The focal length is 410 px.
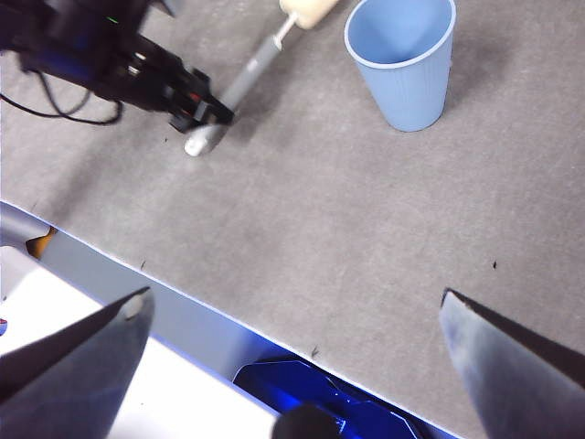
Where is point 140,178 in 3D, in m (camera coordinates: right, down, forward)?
(-0.195, -0.048, 0.505)

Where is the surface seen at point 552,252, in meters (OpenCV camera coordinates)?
(0.191, 0.026, 0.314)

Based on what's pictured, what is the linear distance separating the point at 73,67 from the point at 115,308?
289mm

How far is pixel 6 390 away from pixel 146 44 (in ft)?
1.137

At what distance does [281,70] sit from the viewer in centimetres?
48.5

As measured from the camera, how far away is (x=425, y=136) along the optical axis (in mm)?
387

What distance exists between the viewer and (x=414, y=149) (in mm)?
387

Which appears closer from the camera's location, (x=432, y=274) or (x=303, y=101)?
(x=432, y=274)

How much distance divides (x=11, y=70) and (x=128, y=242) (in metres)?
0.483

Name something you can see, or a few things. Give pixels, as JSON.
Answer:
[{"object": "cup", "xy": [402, 59]}]

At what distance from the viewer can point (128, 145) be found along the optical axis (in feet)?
1.753

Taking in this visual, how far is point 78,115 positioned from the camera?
59.6 cm

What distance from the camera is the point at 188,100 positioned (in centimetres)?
41.0

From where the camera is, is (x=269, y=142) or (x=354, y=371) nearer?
(x=354, y=371)

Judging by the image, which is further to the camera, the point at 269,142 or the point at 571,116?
the point at 269,142

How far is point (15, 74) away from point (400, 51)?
2.210 ft

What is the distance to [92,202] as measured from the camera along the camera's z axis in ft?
1.706

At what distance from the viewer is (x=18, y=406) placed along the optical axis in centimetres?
7.4
